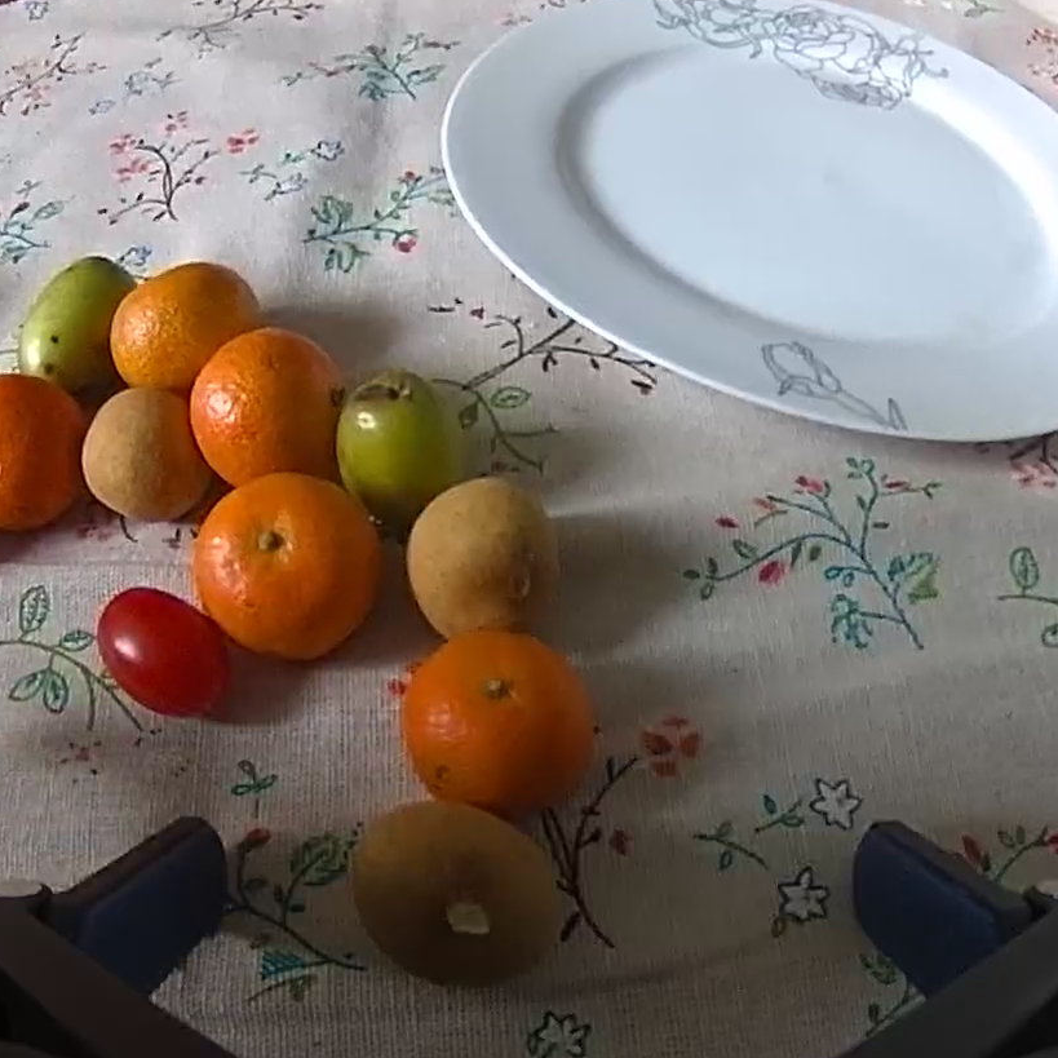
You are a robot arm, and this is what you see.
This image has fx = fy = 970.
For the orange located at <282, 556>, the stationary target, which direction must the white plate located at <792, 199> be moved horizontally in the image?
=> left
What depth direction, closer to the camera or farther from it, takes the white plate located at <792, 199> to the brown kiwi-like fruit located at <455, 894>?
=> closer
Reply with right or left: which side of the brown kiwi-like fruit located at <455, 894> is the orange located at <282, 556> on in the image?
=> left
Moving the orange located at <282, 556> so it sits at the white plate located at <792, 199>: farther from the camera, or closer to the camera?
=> farther
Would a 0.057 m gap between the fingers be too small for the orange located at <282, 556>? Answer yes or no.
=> no
